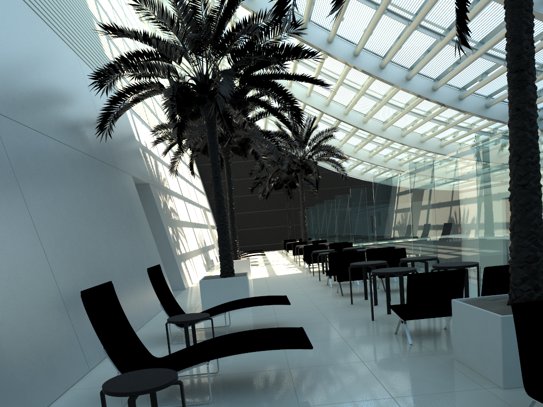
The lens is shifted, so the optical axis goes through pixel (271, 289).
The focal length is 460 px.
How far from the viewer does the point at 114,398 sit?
15.3ft

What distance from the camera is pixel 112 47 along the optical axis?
14658 mm

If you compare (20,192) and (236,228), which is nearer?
(20,192)

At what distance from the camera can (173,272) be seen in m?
13.8

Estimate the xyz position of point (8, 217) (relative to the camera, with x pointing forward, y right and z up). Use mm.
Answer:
(4991, -2837, 777)

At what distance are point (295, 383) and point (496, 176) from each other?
439cm

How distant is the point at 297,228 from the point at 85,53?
24.5 m

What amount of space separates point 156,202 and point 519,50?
11.0 meters

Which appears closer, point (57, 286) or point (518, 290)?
point (518, 290)

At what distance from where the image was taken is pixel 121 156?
11.1 metres

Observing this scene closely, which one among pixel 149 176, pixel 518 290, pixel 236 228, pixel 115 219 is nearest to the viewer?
pixel 518 290

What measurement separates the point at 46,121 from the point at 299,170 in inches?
638

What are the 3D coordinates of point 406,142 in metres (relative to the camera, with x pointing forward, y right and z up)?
(21.59, 6.30, 6.85)

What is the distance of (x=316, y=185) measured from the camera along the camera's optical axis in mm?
24489

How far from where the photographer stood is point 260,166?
56.2ft

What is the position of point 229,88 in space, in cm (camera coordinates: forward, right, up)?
(802, -73, 348)

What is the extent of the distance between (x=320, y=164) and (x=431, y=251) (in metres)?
25.3

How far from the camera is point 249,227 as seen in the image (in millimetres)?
34374

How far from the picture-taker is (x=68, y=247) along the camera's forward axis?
6.31m

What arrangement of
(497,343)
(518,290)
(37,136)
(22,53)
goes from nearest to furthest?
(497,343), (518,290), (37,136), (22,53)

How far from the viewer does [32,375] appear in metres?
4.48

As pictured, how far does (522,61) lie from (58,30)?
8.82 metres
